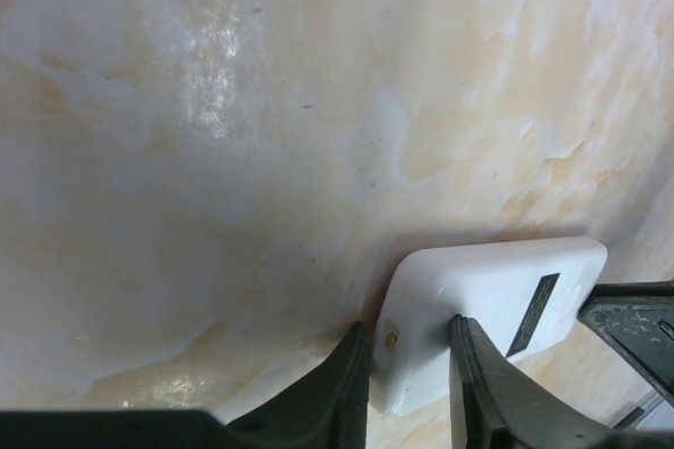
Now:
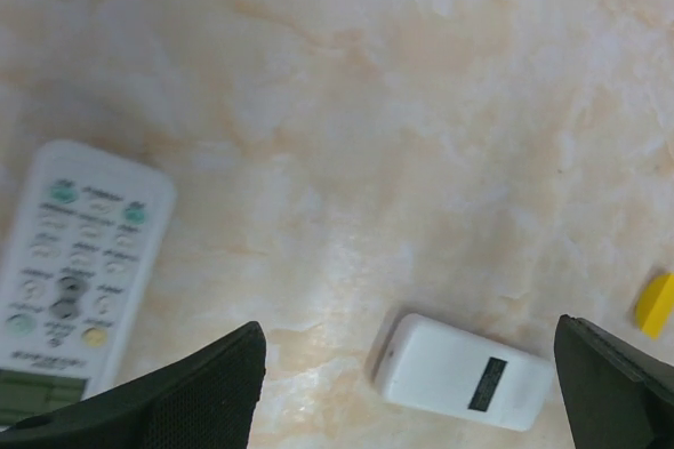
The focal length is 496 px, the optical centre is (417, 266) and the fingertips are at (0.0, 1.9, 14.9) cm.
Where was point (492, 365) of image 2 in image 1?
[542, 286]
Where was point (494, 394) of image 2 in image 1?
[539, 321]
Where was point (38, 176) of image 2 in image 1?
out of view
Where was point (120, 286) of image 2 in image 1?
out of view
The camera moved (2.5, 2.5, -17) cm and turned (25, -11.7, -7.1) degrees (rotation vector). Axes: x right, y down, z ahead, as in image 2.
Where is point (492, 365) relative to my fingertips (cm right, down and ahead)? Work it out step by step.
In image 1: (542, 286)
Lens distortion: small
Without the rotation = (542, 286) rotated by (-25, 11.7, 7.1) degrees = (666, 562)
Disparity in y = 562 − 365 = 197 px
Pixels from centre = 562 − 266 = 296 px
Depth = (focal length × move down − pixels from centre × move ahead) / disparity = (496 × 2.5 − 296 × (-17)) / 197 = (1240 − (-5032)) / 197 = 6272 / 197 = 31.8 cm
Right of the camera = (x − centre x) × depth / focal length = (492 − 417) × 31.8 / 496 = 4.8 cm
Down from the camera = (y − centre y) × depth / focal length = (365 − 266) × 31.8 / 496 = 6.3 cm
Offset = (right, down, depth) − fingertips = (4.8, 6.3, 31.8) − (0.0, 1.9, 14.9) = (4.8, 4.4, 16.9) cm
Would the fingertips close on that exact spot? no
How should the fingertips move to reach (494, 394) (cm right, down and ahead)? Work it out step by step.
In image 1: (539, 321)
Lens distortion: small
Without the rotation = (539, 321) rotated by (-25, 11.7, 7.1) degrees = (663, 612)
Disparity in y = 612 − 394 = 218 px
Pixels from centre = 612 − 266 = 346 px
Depth = (focal length × move down − pixels from centre × move ahead) / disparity = (496 × 2.5 − 346 × (-17)) / 218 = (1240 − (-5882)) / 218 = 7122 / 218 = 32.7 cm
Right of the camera = (x − centre x) × depth / focal length = (494 − 417) × 32.7 / 496 = 5.1 cm
Down from the camera = (y − centre y) × depth / focal length = (394 − 266) × 32.7 / 496 = 8.4 cm
Offset = (right, down, depth) − fingertips = (5.1, 8.4, 32.7) − (0.0, 1.9, 14.9) = (5.1, 6.5, 17.8) cm
Would the fingertips close on that exact spot? no
